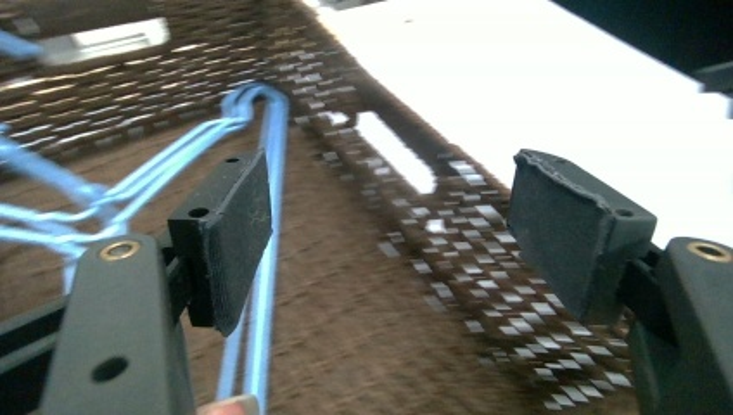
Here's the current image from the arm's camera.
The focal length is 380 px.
(1) How far is the basket floor at x=372, y=338 from me, looking through this camera?
Solution: Somewhere near 24.6 cm.
(2) Which sits further from the lens, the spot at x=197, y=388 or the spot at x=408, y=45?
Solution: Looks like the spot at x=408, y=45.
(3) How far from the camera would you say the spot at x=607, y=94 is?
Solution: Somewhere near 48.1 cm.
(4) Given 22 cm, is the spot at x=535, y=101 nearer the camera than that? Return a boolean.
Solution: False
